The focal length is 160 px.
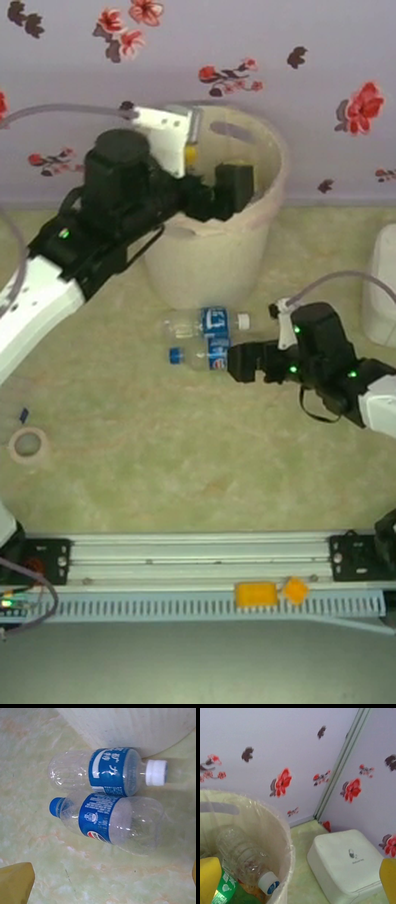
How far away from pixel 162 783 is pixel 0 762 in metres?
0.416

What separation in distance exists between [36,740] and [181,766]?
1.073 ft

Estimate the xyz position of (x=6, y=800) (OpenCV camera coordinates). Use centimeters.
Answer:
(-19.5, -1.1, 35.4)

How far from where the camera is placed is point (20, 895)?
86mm

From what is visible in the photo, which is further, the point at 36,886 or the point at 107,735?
the point at 36,886

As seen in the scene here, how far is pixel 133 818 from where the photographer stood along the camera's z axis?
0.152 meters

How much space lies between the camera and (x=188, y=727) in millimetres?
203

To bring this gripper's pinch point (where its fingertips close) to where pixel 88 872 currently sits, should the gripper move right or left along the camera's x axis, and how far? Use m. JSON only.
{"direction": "left", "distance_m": 0.021}

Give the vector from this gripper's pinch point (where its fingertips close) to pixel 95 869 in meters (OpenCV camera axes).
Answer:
(-0.012, 0.048, 0.120)

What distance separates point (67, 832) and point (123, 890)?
119mm

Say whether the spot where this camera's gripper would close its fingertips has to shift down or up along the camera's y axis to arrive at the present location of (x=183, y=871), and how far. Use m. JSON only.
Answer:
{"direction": "down", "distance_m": 0.035}

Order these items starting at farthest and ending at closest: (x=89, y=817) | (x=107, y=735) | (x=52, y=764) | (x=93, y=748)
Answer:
(x=93, y=748) > (x=52, y=764) > (x=107, y=735) > (x=89, y=817)

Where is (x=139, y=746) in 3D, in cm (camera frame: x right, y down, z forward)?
(5.6, -8.0, 21.1)

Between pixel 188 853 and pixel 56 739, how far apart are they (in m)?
0.329

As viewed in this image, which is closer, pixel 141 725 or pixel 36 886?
pixel 141 725

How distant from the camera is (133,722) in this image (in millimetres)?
173

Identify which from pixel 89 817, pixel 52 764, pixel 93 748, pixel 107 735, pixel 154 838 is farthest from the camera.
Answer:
pixel 93 748

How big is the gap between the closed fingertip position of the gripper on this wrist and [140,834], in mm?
63

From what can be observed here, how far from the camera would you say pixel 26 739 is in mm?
408

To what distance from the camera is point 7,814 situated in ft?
1.106

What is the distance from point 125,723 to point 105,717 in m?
0.023

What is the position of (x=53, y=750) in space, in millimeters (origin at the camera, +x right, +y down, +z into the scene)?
(-93, -117, 342)

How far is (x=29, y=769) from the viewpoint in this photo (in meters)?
0.357

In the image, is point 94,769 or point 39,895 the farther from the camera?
point 39,895

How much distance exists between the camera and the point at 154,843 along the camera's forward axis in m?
0.155

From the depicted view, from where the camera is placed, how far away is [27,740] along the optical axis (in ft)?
1.317

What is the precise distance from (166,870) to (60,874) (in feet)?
0.476
